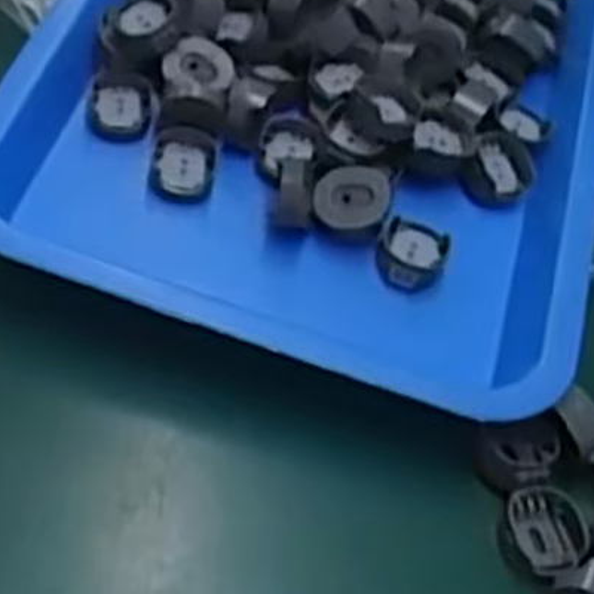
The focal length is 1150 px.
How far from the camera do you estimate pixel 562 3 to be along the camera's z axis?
1.762 feet

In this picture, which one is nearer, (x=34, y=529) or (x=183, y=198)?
(x=34, y=529)

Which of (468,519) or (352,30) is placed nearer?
(468,519)

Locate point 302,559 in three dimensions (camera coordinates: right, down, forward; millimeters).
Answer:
(1, 83, 367)

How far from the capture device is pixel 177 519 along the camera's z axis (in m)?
0.37

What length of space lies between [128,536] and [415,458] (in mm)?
99

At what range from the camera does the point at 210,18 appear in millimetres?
458

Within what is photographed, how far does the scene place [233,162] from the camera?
453 millimetres

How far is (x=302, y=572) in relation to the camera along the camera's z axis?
36.4 cm

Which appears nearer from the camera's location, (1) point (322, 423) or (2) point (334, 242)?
(1) point (322, 423)

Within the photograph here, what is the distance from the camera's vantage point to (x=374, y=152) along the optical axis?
43.9 cm

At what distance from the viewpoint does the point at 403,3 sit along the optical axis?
0.49 m

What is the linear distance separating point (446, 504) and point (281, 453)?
0.187 ft

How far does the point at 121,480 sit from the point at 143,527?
0.060 feet

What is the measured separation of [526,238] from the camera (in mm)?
448

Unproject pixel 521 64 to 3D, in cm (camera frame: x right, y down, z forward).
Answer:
(9.6, -10.0, 50.0)

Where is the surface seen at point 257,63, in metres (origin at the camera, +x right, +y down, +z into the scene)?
(-0.016, -0.096, 0.469)

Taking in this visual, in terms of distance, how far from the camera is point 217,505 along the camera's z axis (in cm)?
37.4

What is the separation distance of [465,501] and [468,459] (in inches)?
0.57

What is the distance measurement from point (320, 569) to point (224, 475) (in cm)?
4.3

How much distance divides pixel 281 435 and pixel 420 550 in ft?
0.19
